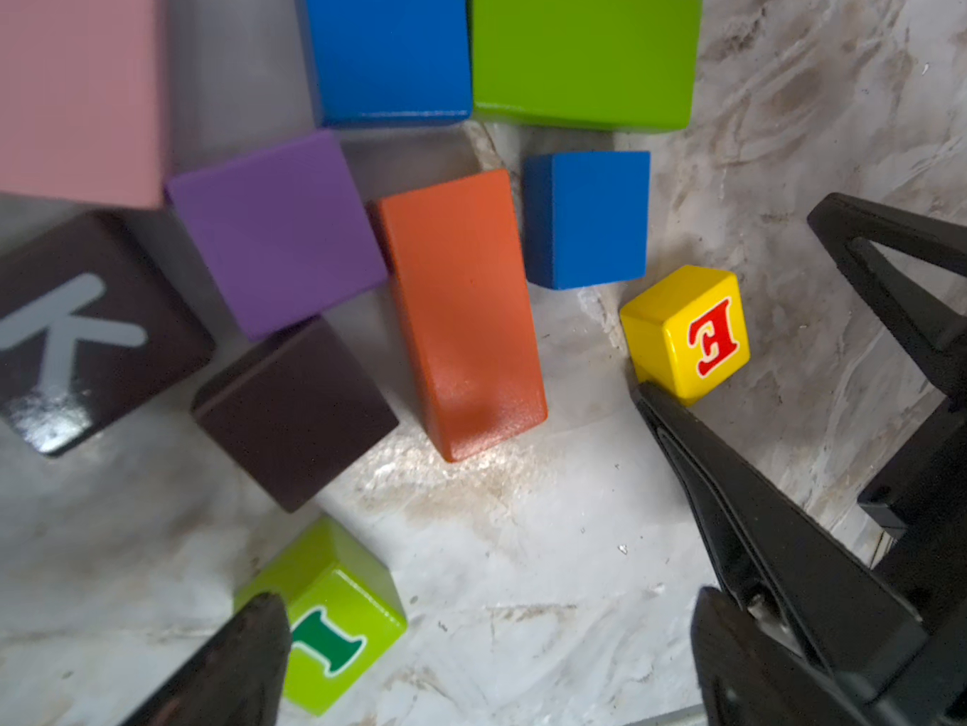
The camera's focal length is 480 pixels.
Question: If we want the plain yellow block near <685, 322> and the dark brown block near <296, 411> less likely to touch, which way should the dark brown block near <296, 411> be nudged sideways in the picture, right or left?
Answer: Left.

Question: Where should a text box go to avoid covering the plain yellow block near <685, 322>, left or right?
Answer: Left.

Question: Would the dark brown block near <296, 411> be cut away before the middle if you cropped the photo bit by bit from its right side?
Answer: No.

